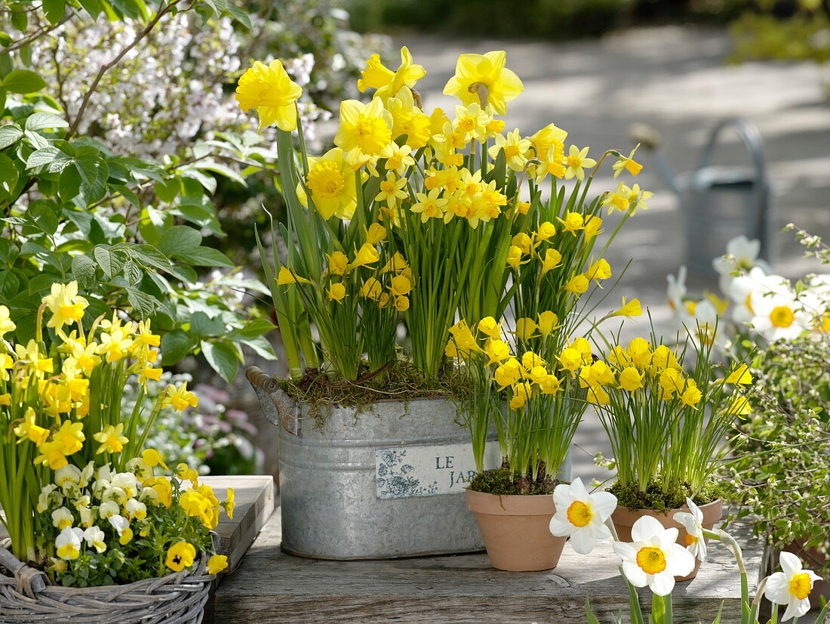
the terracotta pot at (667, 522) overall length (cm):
11
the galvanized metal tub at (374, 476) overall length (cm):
33
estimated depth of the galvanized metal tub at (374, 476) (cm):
167
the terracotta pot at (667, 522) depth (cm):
160
